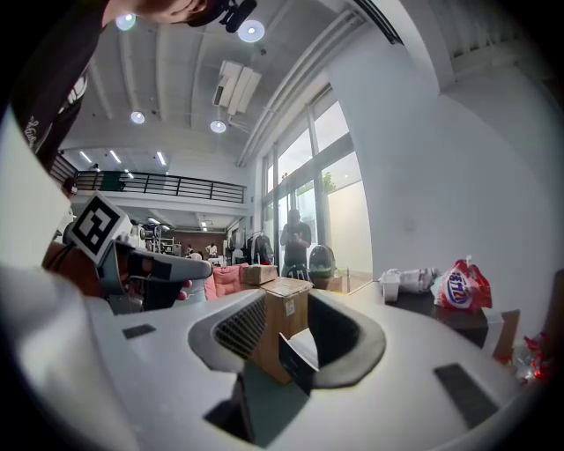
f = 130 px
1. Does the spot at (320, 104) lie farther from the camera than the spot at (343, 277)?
Yes.
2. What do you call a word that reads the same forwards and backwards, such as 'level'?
It is called a palindrome.
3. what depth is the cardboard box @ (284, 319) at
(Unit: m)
0.73
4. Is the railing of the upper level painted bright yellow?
No, the railing is dark.
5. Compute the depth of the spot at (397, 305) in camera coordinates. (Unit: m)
0.39
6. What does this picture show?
A fisheye view from a gripper shows its jaws around a brown cardboard box in a bright, high-ceilinged room with tall windows, a person leaning in at the upper left, and a red bag on a dark surface to the right.
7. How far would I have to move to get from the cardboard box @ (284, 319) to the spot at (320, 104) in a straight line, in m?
3.81
